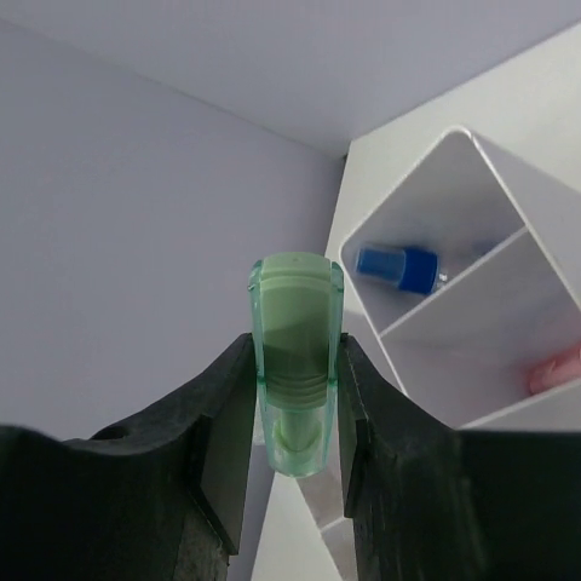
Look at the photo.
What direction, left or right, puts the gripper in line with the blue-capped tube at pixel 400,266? Right, as far as I can tell.
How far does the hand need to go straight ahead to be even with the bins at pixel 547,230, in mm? Around 45 mm to go.
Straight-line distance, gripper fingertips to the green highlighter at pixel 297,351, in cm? The fingertips are 1.4 cm from the green highlighter at pixel 297,351.
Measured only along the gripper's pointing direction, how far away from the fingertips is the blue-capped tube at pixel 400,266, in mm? Around 79 mm to go.
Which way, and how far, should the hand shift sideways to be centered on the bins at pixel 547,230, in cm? Roughly 8.9 cm right for the bins at pixel 547,230.
